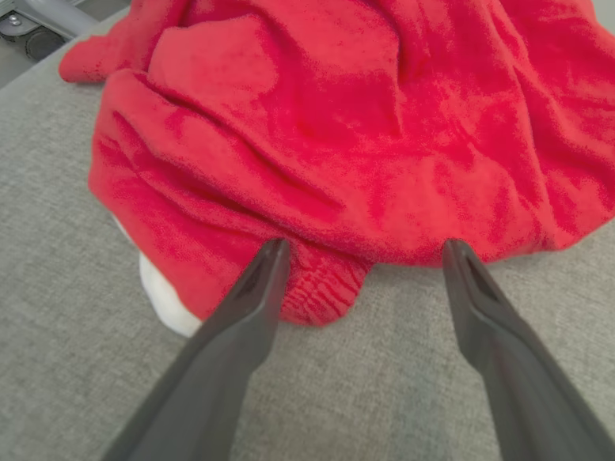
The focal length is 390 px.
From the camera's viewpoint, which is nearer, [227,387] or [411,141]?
[227,387]

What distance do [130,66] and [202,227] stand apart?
0.07 metres

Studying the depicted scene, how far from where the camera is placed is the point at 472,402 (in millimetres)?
107

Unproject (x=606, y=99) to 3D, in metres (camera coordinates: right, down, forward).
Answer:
(0.114, -0.050, 0.132)

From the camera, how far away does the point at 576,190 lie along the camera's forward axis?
0.401 ft

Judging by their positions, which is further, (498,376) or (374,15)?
(374,15)

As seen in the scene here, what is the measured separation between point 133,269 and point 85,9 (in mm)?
689

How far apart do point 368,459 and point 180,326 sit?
0.06 metres

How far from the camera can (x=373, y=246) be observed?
0.10 meters

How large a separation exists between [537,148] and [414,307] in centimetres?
7.5

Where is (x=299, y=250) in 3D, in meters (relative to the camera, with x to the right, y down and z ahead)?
(-0.002, 0.006, 0.110)

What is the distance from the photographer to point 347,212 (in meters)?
0.10

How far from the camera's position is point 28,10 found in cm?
57.3

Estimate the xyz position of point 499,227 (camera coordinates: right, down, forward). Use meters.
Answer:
(0.059, -0.001, 0.113)

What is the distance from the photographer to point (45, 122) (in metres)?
0.16

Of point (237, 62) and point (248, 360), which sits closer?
point (248, 360)

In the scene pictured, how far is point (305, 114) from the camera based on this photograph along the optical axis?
0.388ft

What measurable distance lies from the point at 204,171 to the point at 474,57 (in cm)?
9.8

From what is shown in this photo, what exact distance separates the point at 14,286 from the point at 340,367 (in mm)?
99

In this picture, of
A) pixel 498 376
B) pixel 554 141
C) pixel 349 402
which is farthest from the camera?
pixel 554 141

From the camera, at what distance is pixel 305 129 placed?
11.8 centimetres

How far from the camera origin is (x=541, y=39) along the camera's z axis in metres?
0.15

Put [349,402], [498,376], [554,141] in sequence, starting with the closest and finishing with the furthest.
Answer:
[498,376]
[349,402]
[554,141]
